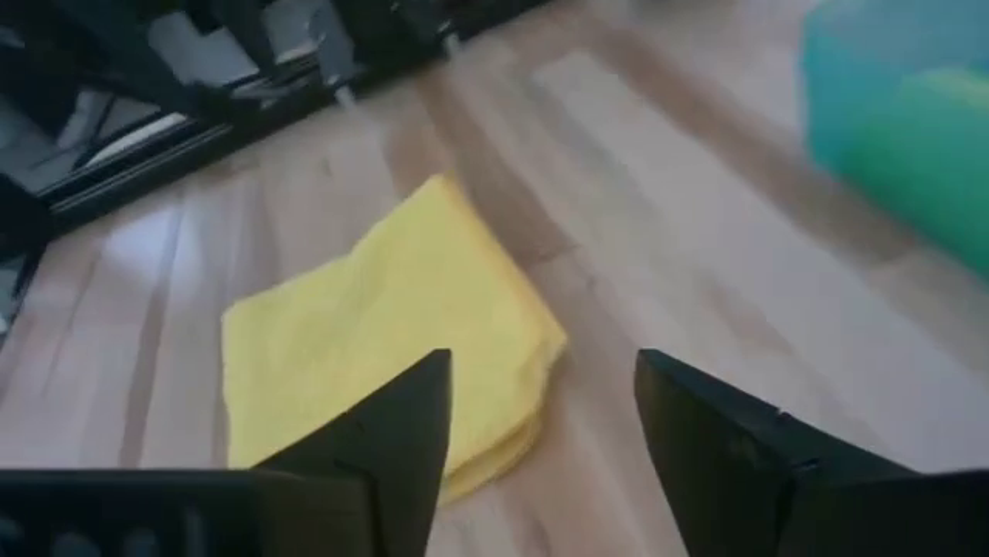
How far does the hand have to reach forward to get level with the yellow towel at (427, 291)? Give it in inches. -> 6.6 in
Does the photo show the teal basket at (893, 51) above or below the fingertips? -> above
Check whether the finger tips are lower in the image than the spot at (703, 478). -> no
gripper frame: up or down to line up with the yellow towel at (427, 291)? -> down
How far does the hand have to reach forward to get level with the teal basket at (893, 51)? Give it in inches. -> 5.8 in
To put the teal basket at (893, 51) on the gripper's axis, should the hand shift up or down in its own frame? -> up
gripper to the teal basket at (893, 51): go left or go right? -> right
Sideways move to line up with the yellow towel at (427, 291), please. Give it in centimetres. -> 4.9 cm to the left
